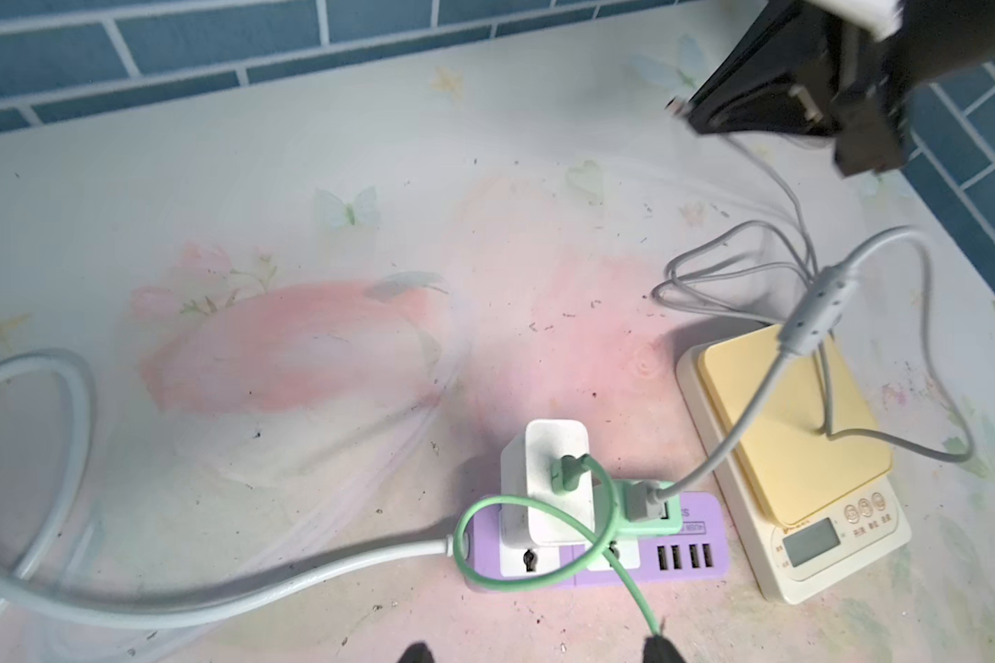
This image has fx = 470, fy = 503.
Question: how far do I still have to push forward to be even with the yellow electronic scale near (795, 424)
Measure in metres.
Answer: Approx. 0.218 metres

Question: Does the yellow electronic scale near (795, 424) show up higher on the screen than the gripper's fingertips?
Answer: Yes

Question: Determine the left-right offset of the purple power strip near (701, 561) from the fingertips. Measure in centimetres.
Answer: Right 9.9 centimetres

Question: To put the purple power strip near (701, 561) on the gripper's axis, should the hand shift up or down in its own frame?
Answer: Down

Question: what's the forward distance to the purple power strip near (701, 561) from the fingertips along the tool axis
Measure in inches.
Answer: Approx. 5.6 inches

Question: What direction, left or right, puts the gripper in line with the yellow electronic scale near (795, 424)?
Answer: Right

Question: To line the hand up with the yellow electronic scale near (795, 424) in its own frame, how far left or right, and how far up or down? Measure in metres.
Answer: Right 0.182 metres, down 0.087 metres

